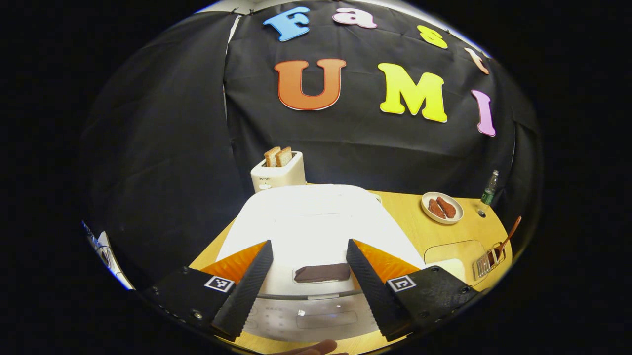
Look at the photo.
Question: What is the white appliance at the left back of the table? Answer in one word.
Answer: Toaster

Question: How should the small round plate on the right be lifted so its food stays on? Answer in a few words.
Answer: Keep it level and lift slowly.

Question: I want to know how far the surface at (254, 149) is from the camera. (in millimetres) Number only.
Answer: 719

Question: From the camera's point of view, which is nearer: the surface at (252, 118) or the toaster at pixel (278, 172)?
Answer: toaster at pixel (278, 172)

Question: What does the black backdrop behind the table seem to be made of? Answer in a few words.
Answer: Dark fabric or cloth.

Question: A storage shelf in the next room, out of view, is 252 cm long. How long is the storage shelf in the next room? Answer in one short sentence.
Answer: The storage shelf is 252 cm long.

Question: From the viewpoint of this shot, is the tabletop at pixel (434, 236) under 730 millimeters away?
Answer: Yep

